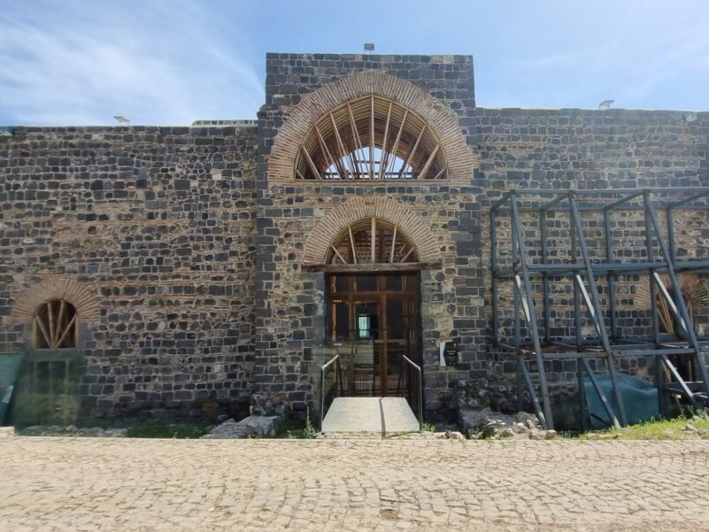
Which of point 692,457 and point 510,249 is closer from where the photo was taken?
point 692,457

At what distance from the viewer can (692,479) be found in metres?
4.68

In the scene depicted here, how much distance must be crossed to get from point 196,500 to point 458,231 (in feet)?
22.4

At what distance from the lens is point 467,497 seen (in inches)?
171

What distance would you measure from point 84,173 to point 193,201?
7.46 ft

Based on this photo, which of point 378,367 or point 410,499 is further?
point 378,367

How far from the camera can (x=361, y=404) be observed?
8672 mm

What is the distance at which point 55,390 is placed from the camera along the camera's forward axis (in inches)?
391

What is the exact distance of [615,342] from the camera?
9748mm

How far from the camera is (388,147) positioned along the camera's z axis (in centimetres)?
1052

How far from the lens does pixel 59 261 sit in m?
10.2

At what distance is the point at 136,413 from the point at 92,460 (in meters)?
4.38

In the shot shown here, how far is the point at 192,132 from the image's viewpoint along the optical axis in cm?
1042

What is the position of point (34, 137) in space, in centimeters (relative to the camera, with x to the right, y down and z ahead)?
(-646, -259, 1044)

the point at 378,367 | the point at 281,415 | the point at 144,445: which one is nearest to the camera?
the point at 144,445

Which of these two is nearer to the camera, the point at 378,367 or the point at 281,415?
the point at 281,415

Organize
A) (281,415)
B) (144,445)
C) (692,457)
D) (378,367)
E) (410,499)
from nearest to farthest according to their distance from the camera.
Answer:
(410,499), (692,457), (144,445), (281,415), (378,367)

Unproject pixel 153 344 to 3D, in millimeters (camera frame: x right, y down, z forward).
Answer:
(-3883, 1519, 10070)

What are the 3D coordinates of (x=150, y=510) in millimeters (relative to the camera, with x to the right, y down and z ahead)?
(-1641, 1969, 4228)

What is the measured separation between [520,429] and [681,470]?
8.38 feet

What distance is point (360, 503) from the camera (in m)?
4.26

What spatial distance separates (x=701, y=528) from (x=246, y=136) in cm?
929

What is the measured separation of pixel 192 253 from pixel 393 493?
7.13 m
